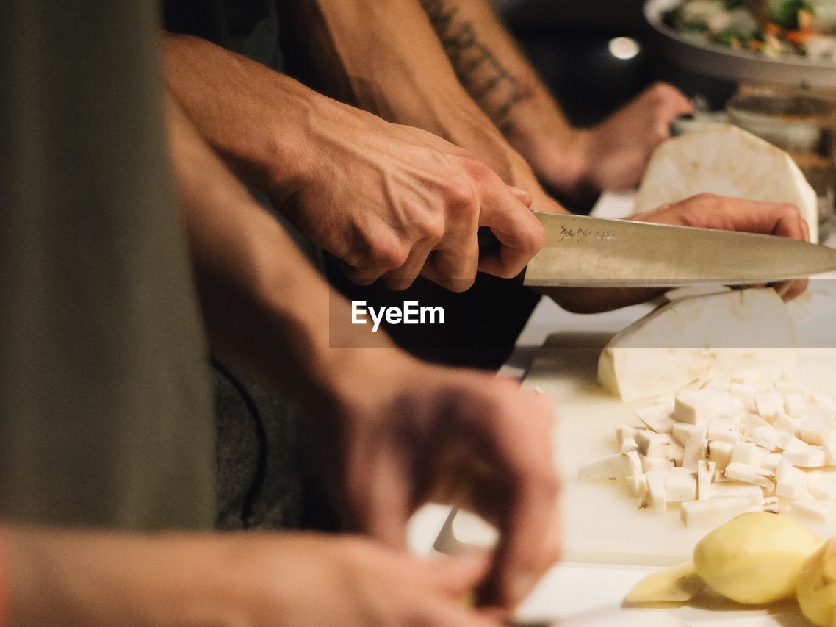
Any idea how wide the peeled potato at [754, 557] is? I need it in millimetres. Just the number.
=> 45
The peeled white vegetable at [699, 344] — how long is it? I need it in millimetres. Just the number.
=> 128
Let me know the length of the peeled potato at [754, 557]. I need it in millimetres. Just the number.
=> 63
